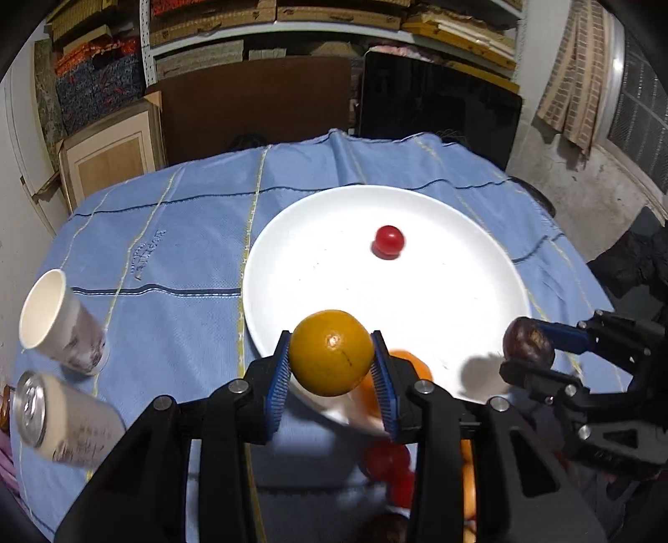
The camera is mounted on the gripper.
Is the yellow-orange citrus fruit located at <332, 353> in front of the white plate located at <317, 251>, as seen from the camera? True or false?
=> True.
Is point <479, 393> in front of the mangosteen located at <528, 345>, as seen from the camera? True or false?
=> False.
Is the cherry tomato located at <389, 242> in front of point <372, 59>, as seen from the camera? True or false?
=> True.
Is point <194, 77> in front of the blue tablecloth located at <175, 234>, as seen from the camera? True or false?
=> False.
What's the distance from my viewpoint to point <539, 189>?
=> About 110.4 centimeters.
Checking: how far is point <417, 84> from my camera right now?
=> About 83.8 centimeters.
